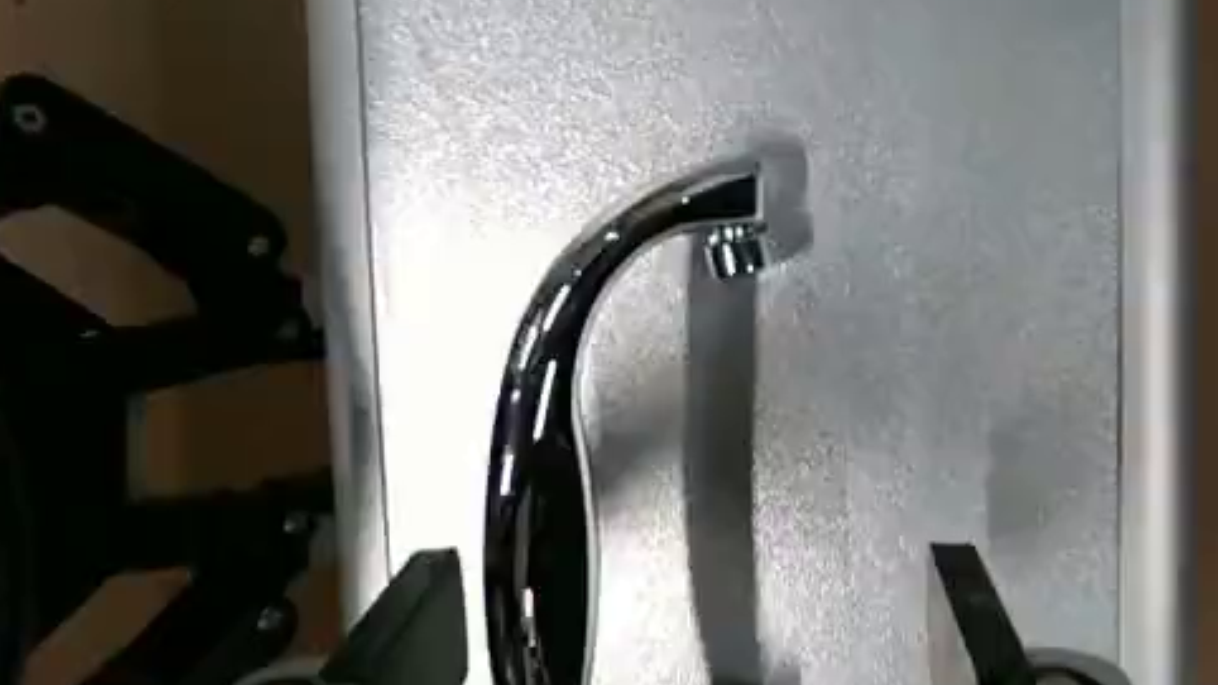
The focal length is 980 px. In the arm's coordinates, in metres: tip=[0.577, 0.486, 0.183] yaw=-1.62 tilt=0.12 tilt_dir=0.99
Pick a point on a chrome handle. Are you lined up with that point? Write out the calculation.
Chrome handle: at (547, 473)
Where the gripper would land: (721, 522)
Offset right in the picture ≈ -0.022 m
Offset up in the picture ≈ 0.017 m
Picture right, in the arm's axes = (cos(yaw), sin(yaw)) = (cos(-1.62), sin(-1.62)) = (-0.049, -0.999)
Picture up, in the arm's axes = (-sin(yaw), cos(yaw)) = (0.999, -0.049)
Move = offset right × picture right + offset up × picture up = -0.022 × (-0.049, -0.999) + 0.017 × (0.999, -0.049) = (0.018, 0.021) m
Target = tip + move = (0.577, 0.486) + (0.018, 0.021) = (0.595, 0.507) m
Distance to move = √(0.018² + 0.021²) = 0.028 m
Lined up (within 0.02 m)? 0.028 ≥ 0.02, so no
